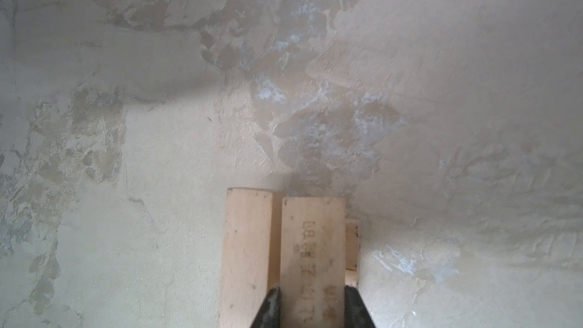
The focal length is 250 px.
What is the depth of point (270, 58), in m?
0.174
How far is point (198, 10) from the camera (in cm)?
19.5
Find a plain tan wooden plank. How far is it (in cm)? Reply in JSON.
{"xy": [312, 262], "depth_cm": 9.1}
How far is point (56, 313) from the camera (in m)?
0.231
